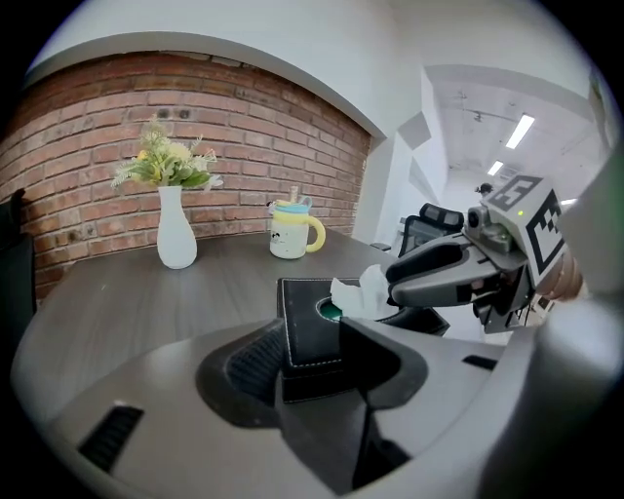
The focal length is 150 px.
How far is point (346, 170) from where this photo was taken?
85.0 cm

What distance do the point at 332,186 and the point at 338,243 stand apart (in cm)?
38.6

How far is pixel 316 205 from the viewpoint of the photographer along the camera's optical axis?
806 millimetres

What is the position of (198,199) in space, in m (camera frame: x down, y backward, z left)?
(-0.178, -0.432, 0.406)

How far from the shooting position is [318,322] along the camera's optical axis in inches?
5.26

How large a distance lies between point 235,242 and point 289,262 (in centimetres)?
23.9

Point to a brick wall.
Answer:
(117, 145)

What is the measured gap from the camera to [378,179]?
0.917 m

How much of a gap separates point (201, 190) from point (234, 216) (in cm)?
16.1

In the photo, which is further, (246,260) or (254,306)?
(246,260)

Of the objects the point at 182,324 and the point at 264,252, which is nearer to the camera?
the point at 182,324

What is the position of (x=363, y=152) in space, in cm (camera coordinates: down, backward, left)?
(-67.5, -88.8, -35.1)

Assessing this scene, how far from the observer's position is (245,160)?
48.5cm

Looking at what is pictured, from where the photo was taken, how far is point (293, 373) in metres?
0.100

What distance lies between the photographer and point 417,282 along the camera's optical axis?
116 millimetres

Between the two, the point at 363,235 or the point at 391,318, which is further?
the point at 363,235

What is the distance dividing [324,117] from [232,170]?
540mm

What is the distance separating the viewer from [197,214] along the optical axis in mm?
447
